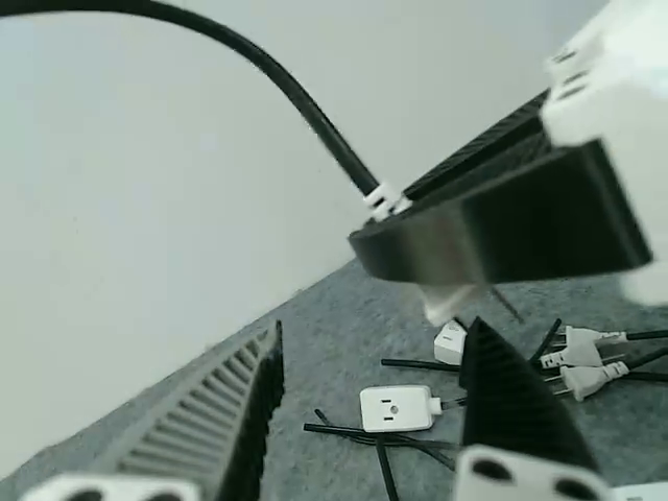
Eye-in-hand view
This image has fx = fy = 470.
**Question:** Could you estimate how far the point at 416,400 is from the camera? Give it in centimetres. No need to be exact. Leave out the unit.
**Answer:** 33

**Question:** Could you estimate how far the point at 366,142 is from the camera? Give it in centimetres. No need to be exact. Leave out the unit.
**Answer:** 58

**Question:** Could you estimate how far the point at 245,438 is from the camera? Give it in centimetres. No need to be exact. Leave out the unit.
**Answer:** 9

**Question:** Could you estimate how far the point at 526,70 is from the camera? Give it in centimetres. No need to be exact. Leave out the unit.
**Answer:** 69

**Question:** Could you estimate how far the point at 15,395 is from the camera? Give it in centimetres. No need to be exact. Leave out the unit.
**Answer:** 44

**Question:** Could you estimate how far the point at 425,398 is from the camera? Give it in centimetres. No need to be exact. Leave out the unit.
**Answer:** 33

